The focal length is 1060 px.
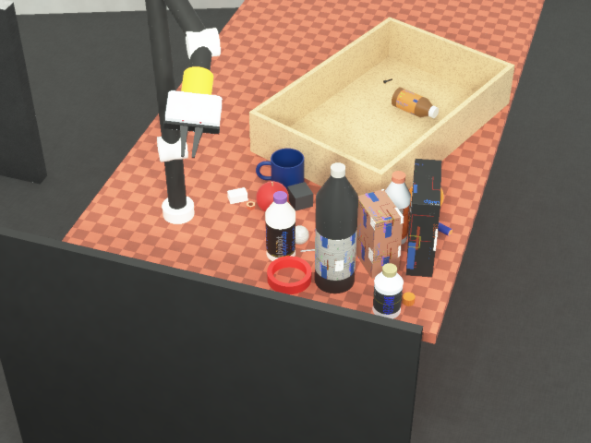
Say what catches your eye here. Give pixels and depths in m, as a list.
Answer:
- ball [301,234]: 2.381 m
- bottle [280,228]: 2.296 m

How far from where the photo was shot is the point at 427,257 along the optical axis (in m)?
2.289

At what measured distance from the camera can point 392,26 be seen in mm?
2949

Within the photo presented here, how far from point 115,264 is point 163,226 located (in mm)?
501

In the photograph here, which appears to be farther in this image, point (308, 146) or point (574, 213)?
point (574, 213)

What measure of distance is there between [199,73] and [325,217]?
38.7cm

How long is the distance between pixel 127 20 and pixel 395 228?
2.771 meters

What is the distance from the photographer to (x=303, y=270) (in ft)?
7.665

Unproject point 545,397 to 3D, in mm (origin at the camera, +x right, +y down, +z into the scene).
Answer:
(720, 507, 3044)

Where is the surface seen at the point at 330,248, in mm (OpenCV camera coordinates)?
(72, 57, 2205)

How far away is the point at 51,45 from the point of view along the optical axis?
4.527m

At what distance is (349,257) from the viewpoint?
2.233 meters

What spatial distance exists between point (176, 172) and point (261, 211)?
0.782 feet

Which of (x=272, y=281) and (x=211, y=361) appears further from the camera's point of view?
(x=272, y=281)

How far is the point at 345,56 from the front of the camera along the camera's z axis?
2833 millimetres

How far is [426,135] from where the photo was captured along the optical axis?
2528mm

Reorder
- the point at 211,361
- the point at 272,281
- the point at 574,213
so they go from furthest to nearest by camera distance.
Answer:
the point at 574,213 → the point at 272,281 → the point at 211,361

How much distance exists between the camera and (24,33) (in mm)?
4603
